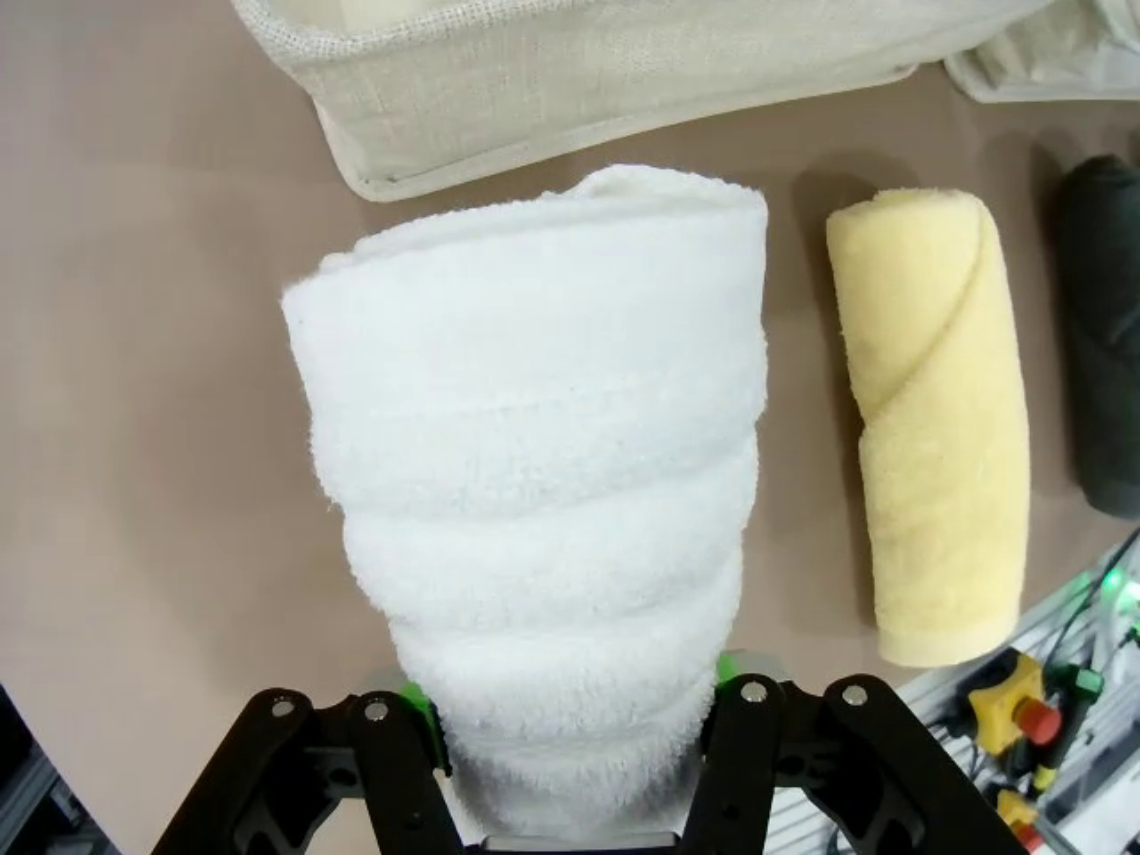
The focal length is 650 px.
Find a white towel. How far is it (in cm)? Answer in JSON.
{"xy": [531, 374], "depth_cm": 7.5}
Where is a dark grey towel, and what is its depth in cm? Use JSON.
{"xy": [1098, 196], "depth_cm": 24.2}
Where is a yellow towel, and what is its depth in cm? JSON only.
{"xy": [916, 253], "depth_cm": 21.5}
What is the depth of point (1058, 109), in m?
0.280
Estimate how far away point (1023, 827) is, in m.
0.522
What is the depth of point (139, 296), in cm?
22.9
